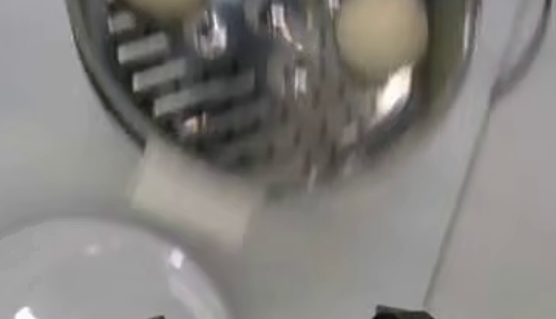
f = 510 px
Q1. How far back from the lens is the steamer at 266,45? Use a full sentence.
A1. From where the picture was taken, the steamer at 266,45 is about 425 mm away.

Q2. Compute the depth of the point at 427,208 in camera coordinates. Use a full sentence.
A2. The point at 427,208 has a depth from the camera of 629 mm.

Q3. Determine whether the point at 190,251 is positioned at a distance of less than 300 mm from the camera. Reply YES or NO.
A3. NO

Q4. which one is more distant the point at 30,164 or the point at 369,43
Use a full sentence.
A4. Of the two, the point at 30,164 and the point at 369,43, the farther is the point at 30,164.

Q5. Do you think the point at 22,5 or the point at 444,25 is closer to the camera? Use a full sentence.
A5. Comparing the point at 22,5 with the point at 444,25, the nearer to the camera is the point at 444,25.

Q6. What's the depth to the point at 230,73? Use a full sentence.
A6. The point at 230,73 has a depth from the camera of 415 mm.

